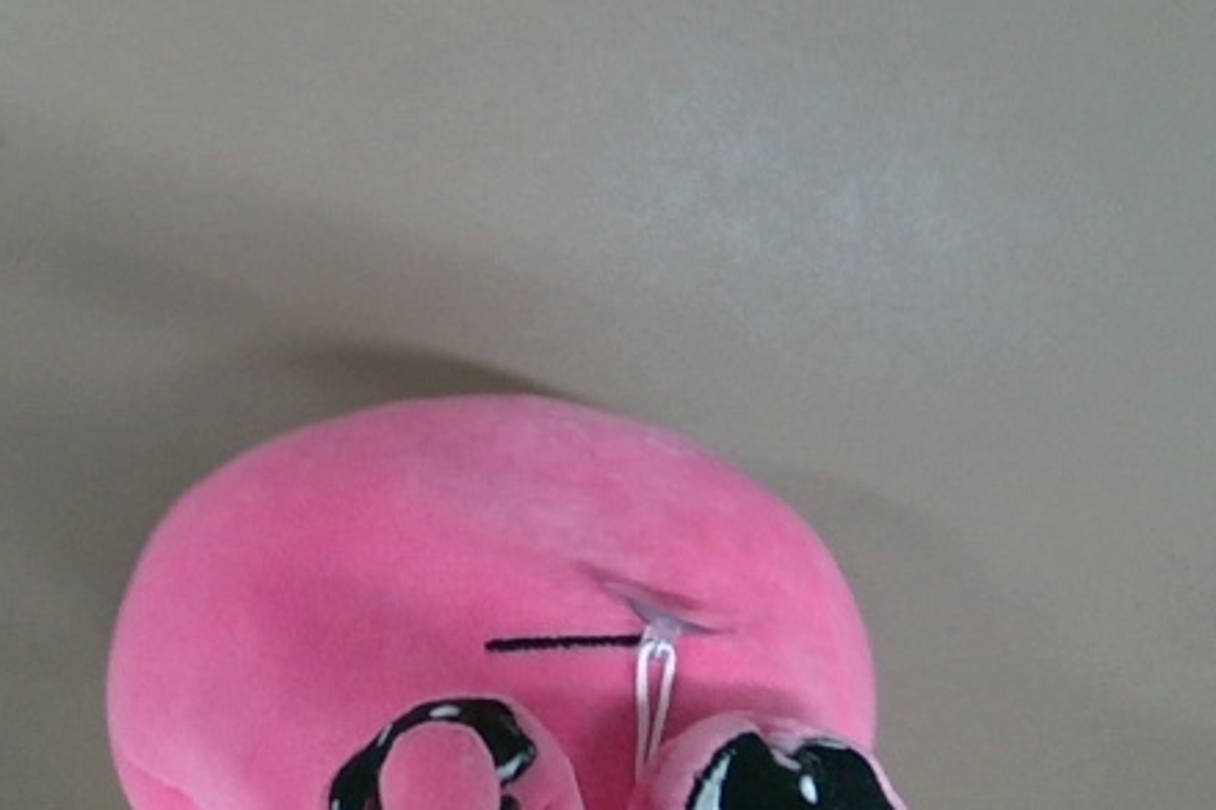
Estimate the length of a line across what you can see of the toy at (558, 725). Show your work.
Actual size ~ 23.3 cm
Edges: (115, 745), (875, 711)
Size in pixels = sqrt((875 - 115)**2 + (745 - 711)**2) = 761 px
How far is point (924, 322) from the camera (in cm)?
36.7
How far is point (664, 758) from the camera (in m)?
0.194
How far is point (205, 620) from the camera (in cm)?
27.5
